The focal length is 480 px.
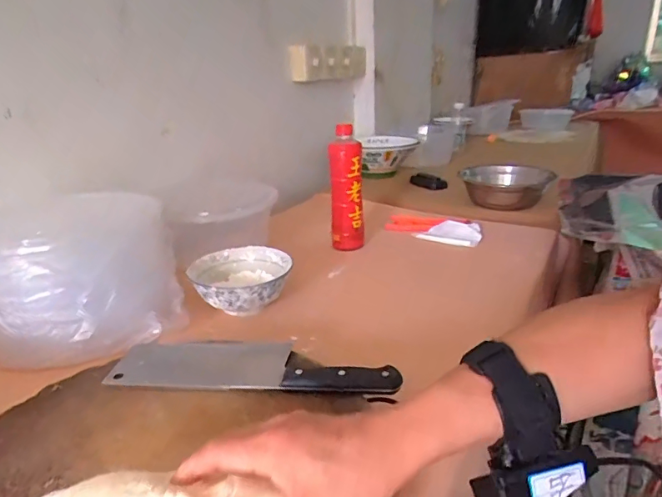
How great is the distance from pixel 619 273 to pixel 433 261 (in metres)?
0.32

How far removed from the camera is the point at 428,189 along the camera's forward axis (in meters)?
1.26

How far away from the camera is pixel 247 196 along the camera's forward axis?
0.97 m

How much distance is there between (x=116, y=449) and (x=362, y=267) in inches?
25.32

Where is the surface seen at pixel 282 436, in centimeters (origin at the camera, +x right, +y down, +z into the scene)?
(-2.8, 10.9, 28.1)

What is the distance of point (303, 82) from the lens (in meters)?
1.24

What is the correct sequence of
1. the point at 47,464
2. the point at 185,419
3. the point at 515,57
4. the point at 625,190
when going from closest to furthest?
the point at 47,464
the point at 185,419
the point at 625,190
the point at 515,57

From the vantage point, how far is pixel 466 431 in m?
0.29

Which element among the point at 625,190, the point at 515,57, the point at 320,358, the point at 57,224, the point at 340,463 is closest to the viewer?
the point at 340,463

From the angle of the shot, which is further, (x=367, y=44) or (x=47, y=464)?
(x=367, y=44)

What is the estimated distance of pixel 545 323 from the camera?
0.32 meters

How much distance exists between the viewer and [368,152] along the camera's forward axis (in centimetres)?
131.6

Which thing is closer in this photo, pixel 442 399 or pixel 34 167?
pixel 442 399

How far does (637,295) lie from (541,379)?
8.3 cm

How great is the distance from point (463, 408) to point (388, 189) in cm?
99.2

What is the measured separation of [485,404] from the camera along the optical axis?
29.0 cm

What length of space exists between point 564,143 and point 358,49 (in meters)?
1.13

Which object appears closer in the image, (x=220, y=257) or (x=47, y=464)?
(x=47, y=464)

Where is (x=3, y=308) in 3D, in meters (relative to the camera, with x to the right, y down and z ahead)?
(-0.376, 0.069, 0.554)

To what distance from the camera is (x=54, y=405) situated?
44.3 centimetres

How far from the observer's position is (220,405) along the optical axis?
44.5 centimetres

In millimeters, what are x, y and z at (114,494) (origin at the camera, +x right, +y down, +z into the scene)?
(-125, 142, 278)

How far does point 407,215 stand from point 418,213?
2.9cm
